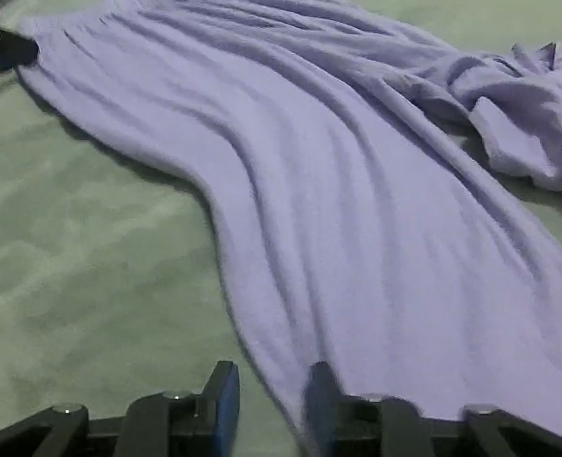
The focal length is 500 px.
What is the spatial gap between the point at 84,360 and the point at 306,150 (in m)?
0.140

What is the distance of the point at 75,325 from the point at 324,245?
101 mm

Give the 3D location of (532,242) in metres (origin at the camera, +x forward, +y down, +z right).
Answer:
(0.206, 0.005, 0.113)

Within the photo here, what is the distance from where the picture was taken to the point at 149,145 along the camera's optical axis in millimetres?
231

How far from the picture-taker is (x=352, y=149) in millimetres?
243

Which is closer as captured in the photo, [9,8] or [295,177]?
[295,177]

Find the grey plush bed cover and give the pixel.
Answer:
[55, 244]

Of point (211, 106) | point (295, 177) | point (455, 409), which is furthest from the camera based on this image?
point (211, 106)

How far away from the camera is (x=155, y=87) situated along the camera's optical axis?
0.889 ft

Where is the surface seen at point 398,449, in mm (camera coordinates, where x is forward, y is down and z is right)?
(73, 35, 19)

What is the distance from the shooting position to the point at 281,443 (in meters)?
0.146

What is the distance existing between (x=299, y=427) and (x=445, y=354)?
60 mm

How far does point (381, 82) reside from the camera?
271 millimetres

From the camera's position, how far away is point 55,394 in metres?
0.149

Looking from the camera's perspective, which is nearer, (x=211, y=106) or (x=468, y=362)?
(x=468, y=362)

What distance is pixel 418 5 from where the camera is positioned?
1.333 ft

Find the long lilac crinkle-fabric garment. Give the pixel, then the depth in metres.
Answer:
(338, 156), 0.240 metres

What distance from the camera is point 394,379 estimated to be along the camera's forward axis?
0.162 meters

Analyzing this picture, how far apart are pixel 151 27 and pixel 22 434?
0.310m
